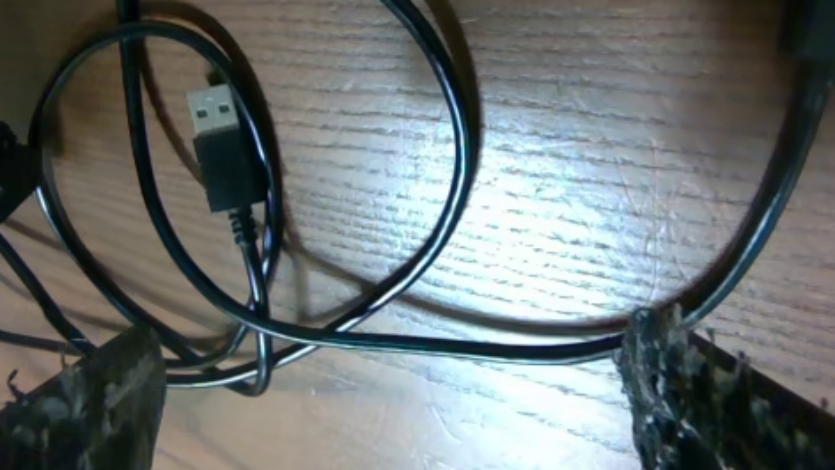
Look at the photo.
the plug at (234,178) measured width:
1.5 cm
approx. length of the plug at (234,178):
3.4 cm
